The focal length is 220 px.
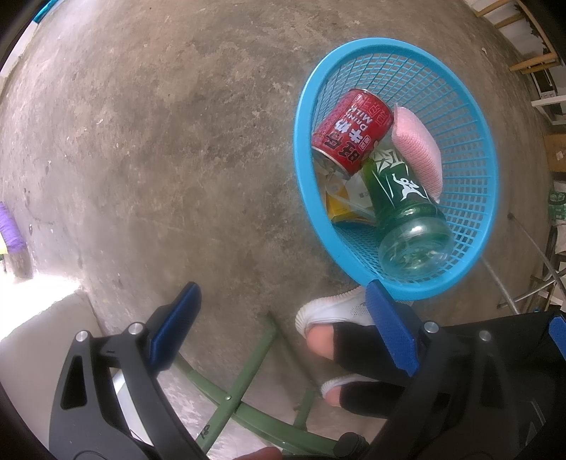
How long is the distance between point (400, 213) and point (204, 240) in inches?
11.88

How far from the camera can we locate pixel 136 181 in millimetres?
325

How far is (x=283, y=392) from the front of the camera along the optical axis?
16.00 inches

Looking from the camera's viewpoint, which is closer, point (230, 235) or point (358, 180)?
point (358, 180)

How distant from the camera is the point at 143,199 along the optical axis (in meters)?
0.331

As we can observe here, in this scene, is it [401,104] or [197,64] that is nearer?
[401,104]

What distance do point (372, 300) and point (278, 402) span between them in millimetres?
510

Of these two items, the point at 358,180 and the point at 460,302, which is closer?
the point at 358,180

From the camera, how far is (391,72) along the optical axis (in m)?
0.175

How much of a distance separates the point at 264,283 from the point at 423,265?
0.887 ft

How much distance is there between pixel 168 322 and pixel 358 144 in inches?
8.09

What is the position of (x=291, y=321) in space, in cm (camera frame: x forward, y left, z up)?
(38.5, -1.4, -18.1)

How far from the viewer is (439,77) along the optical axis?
15.1cm

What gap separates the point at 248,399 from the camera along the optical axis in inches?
15.94

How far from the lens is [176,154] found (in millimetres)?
328

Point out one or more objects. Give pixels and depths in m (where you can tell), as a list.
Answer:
- green bottle (403, 197): 0.162 m
- pink sponge (419, 149): 0.183 m
- blue mesh basket (304, 170)
- yellow carton (339, 209): 0.289 m
- red milk can (350, 136): 0.190 m

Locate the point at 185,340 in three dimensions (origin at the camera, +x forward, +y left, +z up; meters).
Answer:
(0.371, 0.202, -0.235)

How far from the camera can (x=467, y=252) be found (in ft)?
0.572
